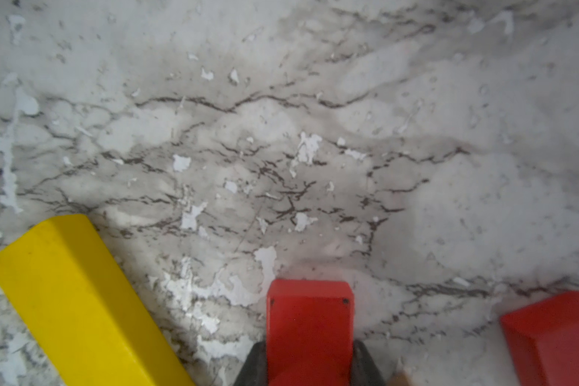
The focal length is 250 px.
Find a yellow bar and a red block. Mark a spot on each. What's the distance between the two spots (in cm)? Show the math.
Yellow bar: pixel (59, 276), depth ≈ 8.4 cm
Red block: pixel (311, 307), depth ≈ 8.0 cm
Gap in the image plane ≈ 8.6 cm
Depth gap = 8.4 - 8.0 = 0.4 cm
Distance = √(gap in the image plane² + depth gap²) = √(8.6² + 0.4²) = 8.6 cm
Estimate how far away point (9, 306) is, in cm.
10.2
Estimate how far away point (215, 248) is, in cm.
9.7
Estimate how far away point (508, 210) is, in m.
0.092
